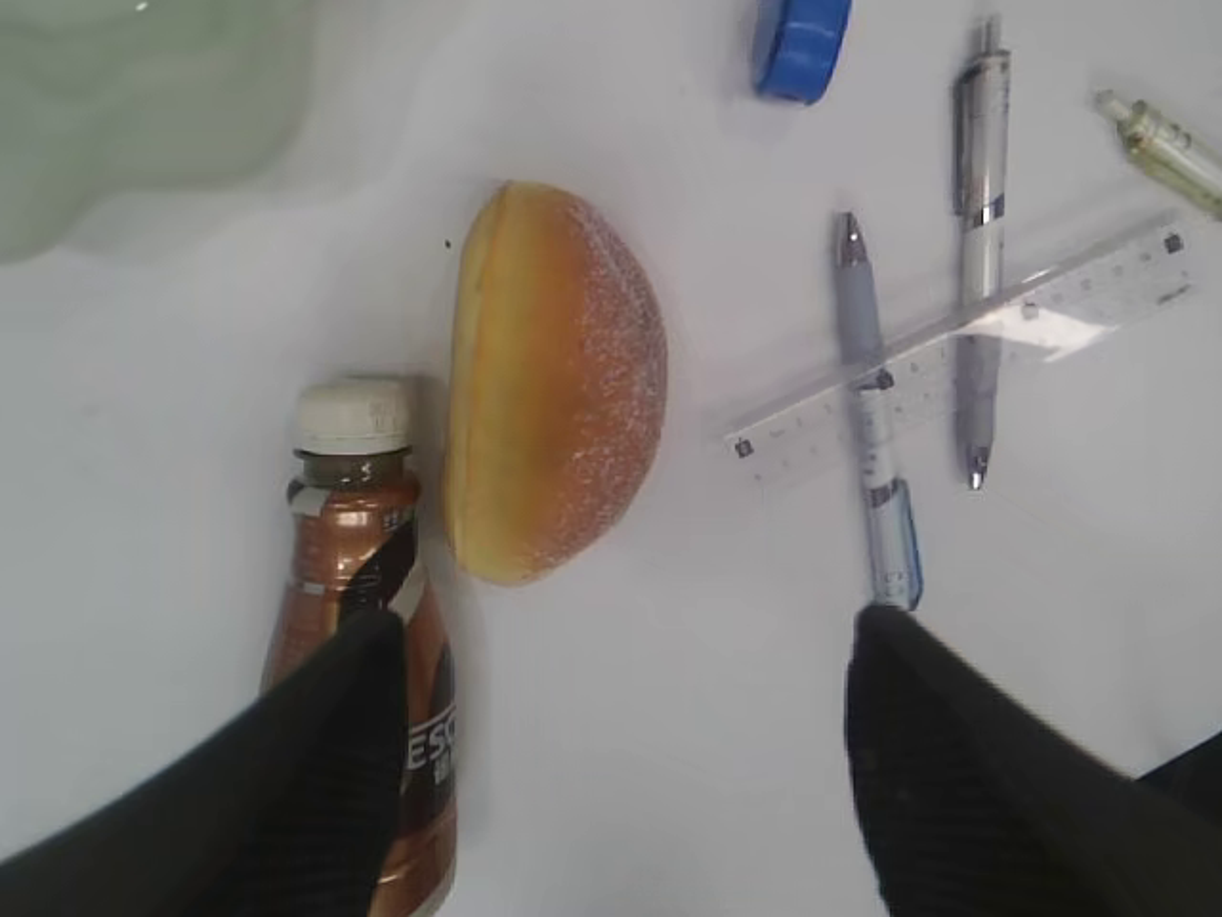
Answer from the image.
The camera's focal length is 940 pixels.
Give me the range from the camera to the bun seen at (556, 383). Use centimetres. ~24.4 centimetres.
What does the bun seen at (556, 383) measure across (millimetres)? ~59 millimetres.
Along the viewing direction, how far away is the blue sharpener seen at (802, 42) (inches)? ~10.3 inches.
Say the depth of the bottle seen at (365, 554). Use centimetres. ~26.4 centimetres.
